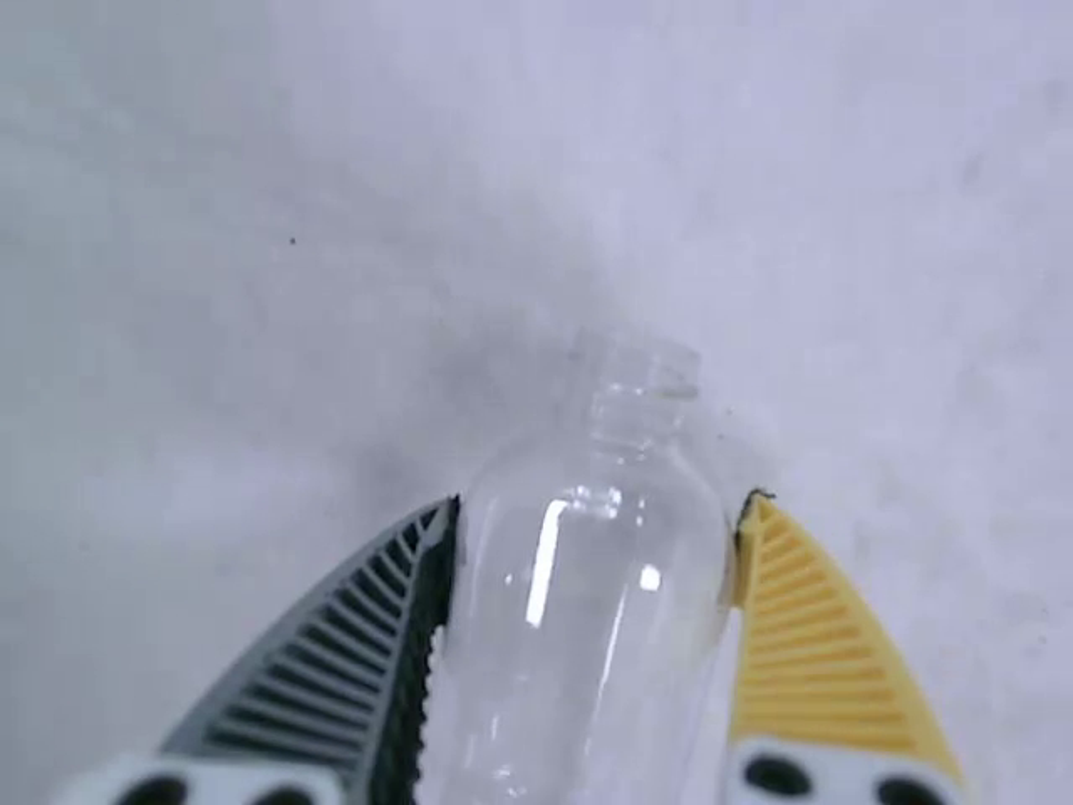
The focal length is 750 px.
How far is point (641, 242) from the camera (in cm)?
12.6
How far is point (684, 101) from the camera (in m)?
0.12
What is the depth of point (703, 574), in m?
0.12
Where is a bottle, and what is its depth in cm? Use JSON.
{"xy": [590, 602], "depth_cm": 11.5}
